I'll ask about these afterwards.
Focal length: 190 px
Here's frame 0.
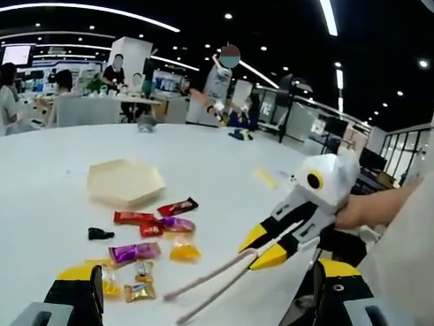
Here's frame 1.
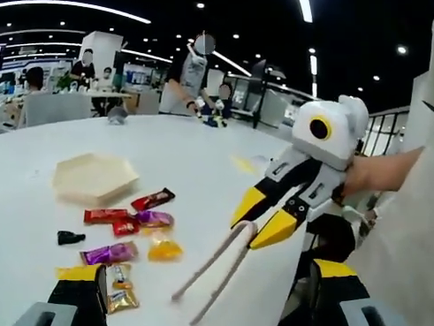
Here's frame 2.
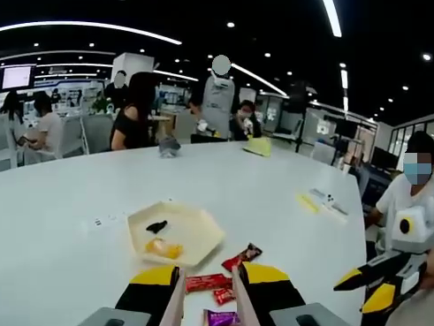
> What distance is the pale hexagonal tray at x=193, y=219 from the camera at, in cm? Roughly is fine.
45 cm
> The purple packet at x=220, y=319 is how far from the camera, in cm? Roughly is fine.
20 cm
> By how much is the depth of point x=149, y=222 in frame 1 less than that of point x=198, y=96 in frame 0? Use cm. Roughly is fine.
126 cm
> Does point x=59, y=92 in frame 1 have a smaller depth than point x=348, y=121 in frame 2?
yes
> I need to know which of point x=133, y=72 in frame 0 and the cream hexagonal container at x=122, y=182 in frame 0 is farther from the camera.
point x=133, y=72 in frame 0
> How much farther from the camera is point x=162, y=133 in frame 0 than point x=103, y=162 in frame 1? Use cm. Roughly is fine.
60 cm
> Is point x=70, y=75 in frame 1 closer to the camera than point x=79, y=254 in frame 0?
no
